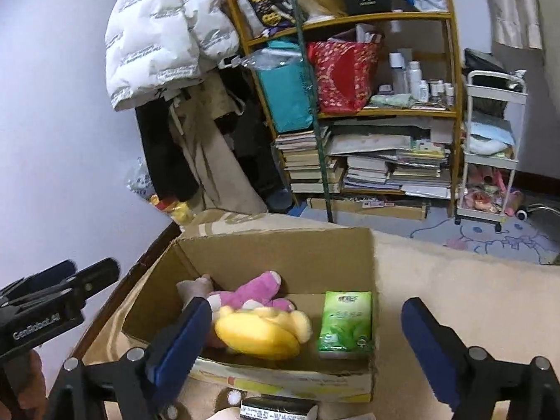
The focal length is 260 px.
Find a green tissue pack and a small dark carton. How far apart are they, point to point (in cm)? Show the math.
Green tissue pack: at (345, 320), depth ≈ 25.7 cm
Small dark carton: at (278, 410), depth ≈ 18.9 cm
Difference across the image ≈ 9.3 cm
Depth difference = 25.7 − 18.9 = 6.8 cm
Distance = √(difference across the image² + depth difference²) = √(9.3² + 6.8²) = 11.5 cm
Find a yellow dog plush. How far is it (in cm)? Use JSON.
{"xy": [261, 331], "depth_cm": 19.8}
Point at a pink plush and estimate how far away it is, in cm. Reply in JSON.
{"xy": [251, 289], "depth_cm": 29.2}
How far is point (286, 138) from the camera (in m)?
0.920
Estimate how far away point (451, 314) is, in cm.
26.5
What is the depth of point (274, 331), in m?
0.198
